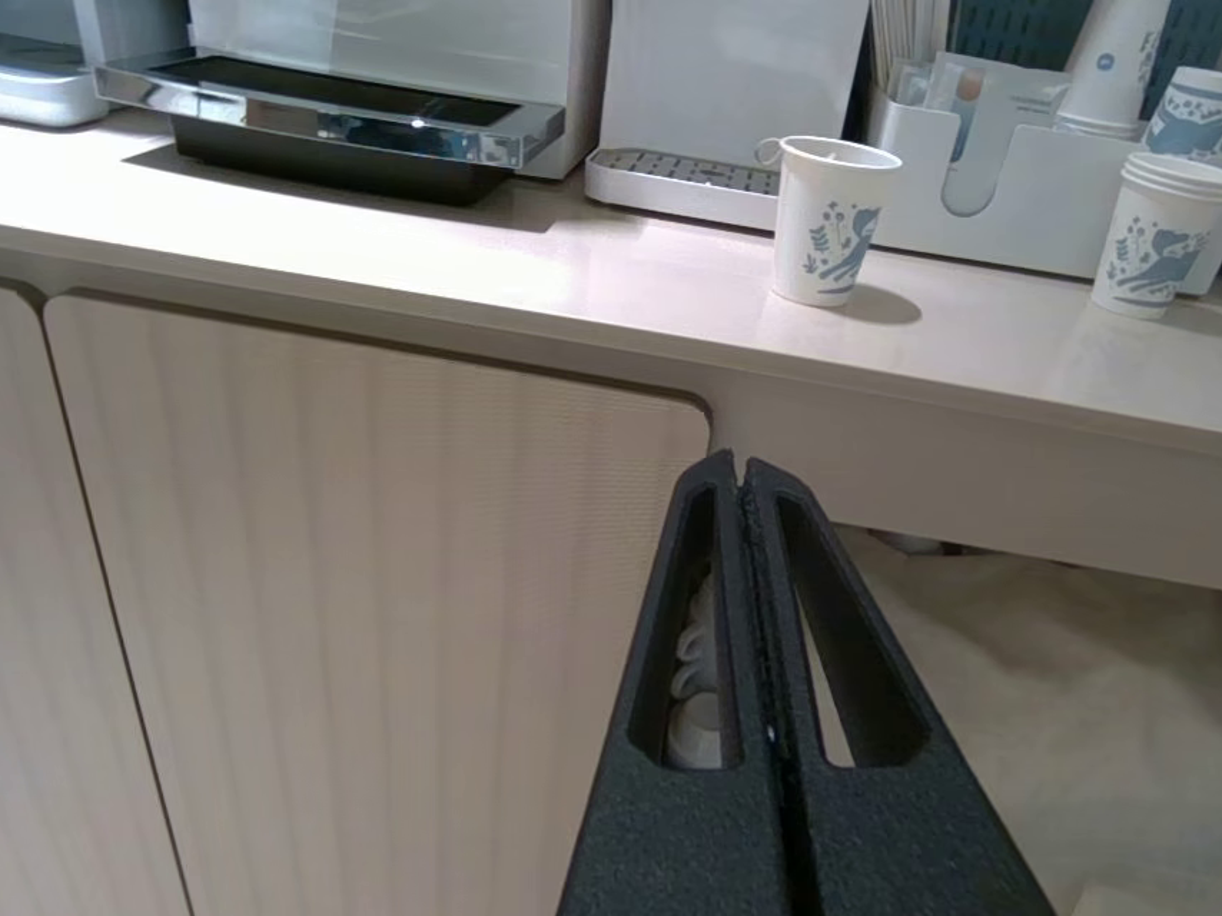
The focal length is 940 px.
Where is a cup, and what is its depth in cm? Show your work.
Location: (1176, 195)
Edges: (1111, 225), (1202, 248)
Size in the image = √((1202 − 1111)² + (248 − 225)²) = 94 px
Physical size ≈ 6.2 cm
Distance = focal length × physical size ÷ size in the image = 940 × 6.2 ÷ 94 = 62.0 cm
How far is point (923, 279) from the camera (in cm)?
67.4
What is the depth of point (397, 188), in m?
0.666
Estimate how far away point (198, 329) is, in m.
0.551
